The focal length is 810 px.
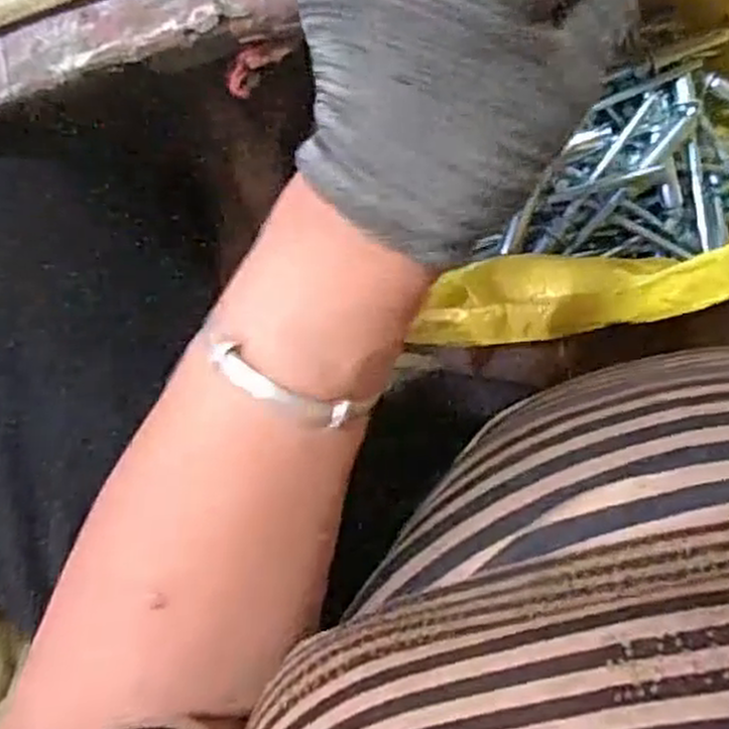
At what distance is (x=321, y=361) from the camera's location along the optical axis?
24.6 cm

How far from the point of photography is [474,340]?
38.7 centimetres

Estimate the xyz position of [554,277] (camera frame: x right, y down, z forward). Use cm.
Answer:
(9.6, -4.8, 39.5)

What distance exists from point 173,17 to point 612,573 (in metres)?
0.246

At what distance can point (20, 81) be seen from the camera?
30.6cm

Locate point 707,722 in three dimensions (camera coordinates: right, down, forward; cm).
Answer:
(7.8, 7.7, 19.3)

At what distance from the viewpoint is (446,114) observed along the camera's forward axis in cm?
20.2

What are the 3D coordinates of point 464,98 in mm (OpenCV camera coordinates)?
(26, -70, 197)

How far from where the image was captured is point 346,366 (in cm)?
24.9

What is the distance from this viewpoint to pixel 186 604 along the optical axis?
27.5cm

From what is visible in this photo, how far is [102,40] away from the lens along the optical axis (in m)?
0.301

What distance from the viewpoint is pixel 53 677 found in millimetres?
288

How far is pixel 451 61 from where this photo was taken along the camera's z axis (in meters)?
0.189
